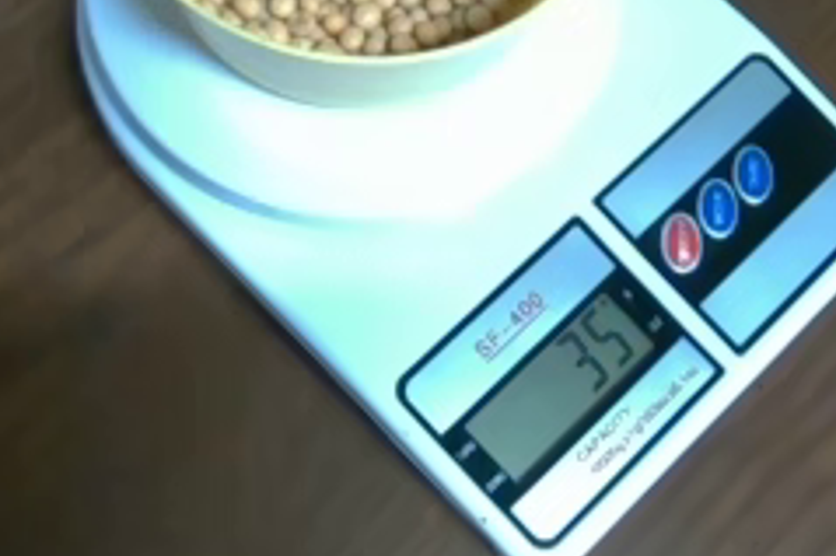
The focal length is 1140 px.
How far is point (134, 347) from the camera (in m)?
0.300
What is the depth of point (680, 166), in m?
0.301
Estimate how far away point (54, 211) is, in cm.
31.1
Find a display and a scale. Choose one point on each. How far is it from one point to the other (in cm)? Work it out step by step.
Display: pixel (585, 361), depth ≈ 28.6 cm
Scale: pixel (547, 246), depth ≈ 29.1 cm
Difference across the image ≈ 3.1 cm
Depth difference = 29.1 - 28.6 = 0.5 cm
Straight-line distance = √(difference across the image² + depth difference²) = √(3.1² + 0.5²) = 3.1 cm
